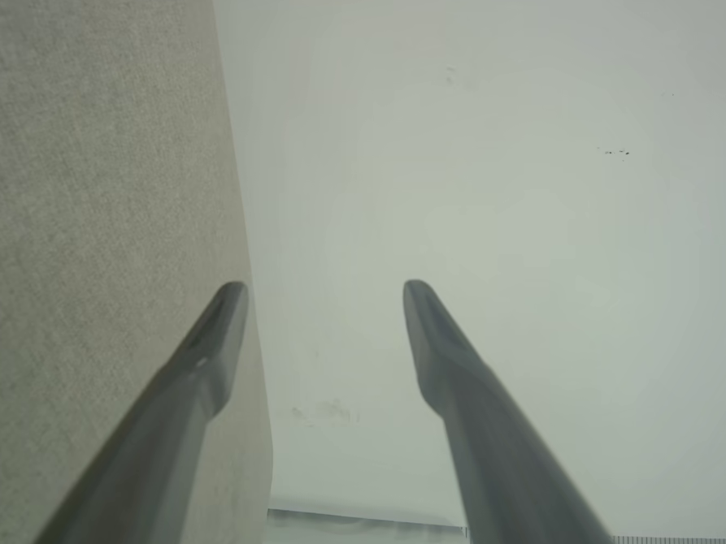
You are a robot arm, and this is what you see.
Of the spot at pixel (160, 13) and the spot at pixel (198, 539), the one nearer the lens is the spot at pixel (160, 13).
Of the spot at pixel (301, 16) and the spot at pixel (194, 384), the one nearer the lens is the spot at pixel (194, 384).
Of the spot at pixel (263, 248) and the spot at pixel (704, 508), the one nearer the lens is the spot at pixel (263, 248).
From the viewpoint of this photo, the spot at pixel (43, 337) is 0.147 metres away.
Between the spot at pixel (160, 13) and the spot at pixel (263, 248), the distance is 0.486 metres.
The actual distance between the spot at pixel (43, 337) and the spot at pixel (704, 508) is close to 1.457 metres.
